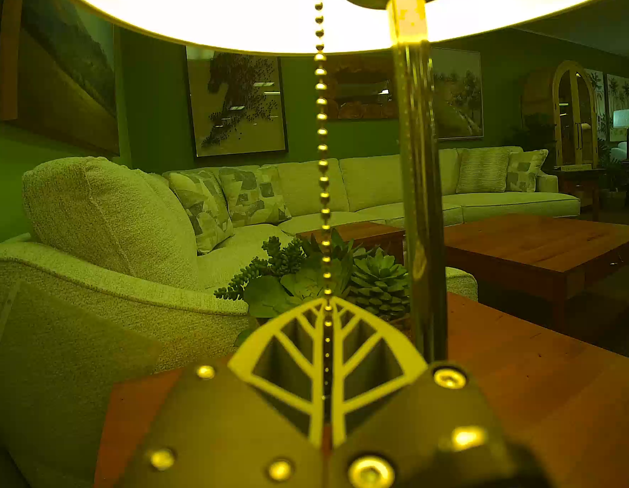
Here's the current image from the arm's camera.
Find the depth of the surface at [65, 438]. Roughly is fine.
Answer:
48 centimeters
which of the surface at [460, 207] and the surface at [579, 44] does the camera see from farther away
Answer:
The surface at [579, 44]
Estimate the camera's range to the surface at [36, 291]. Roughly is fine.
Answer:
44 centimeters
Pick the nearer of the surface at [333, 158] and the surface at [154, 222].
Answer:
The surface at [154, 222]
From the surface at [333, 158], how far is the surface at [65, 438]? Roughly is fine.
Answer:
247 centimeters
